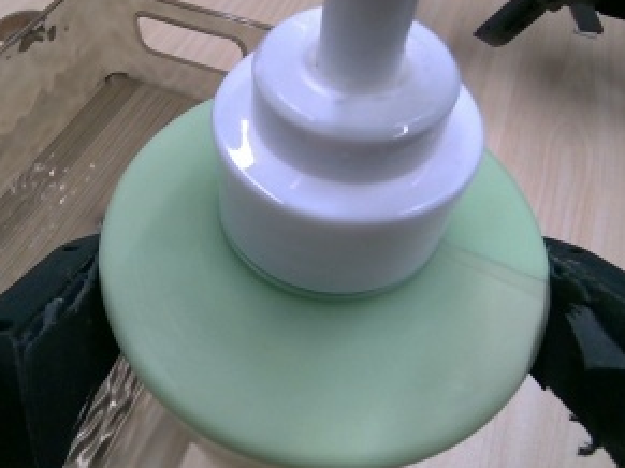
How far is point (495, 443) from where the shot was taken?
0.241 m

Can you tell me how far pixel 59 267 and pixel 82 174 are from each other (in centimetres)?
25.6

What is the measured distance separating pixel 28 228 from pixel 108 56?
14.8 cm

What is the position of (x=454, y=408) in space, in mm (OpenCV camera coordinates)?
(20, 25, 68)

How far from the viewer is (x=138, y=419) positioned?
22.9cm

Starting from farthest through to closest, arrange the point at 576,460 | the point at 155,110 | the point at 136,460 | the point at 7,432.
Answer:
the point at 155,110
the point at 576,460
the point at 136,460
the point at 7,432

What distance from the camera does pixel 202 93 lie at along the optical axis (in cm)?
34.2

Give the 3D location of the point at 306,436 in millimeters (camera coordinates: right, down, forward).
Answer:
(-1, 28, 63)

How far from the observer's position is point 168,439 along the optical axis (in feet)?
0.741

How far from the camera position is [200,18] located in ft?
0.950

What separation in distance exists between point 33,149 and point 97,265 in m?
0.278

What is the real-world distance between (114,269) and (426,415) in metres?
0.052

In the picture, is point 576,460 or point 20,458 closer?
point 20,458

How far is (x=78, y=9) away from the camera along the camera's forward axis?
295 mm

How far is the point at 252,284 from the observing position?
0.072 m

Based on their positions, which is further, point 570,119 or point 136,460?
point 570,119

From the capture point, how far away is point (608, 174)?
35.0 centimetres

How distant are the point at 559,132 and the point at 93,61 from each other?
13.99 inches

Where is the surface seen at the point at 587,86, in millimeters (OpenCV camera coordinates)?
(227, -122, 404)

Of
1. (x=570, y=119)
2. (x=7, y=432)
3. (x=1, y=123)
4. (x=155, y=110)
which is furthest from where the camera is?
(x=570, y=119)

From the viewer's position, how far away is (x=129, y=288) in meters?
0.071

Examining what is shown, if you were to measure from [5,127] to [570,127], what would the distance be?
40.2 centimetres
